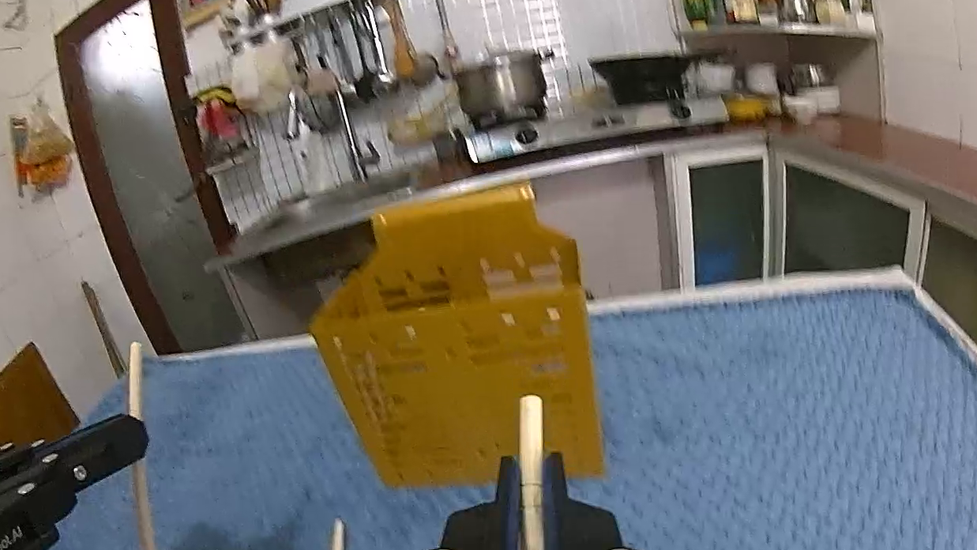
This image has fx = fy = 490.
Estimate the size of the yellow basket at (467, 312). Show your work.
Actual span ≈ 18.0 cm
Opposite edges: (435, 202), (467, 483)
Span in the image = sqrt((467 - 435)^2 + (483 - 202)^2) = 283 px
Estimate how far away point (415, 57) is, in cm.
132.9
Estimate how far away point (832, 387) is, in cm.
31.4
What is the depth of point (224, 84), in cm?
126.6
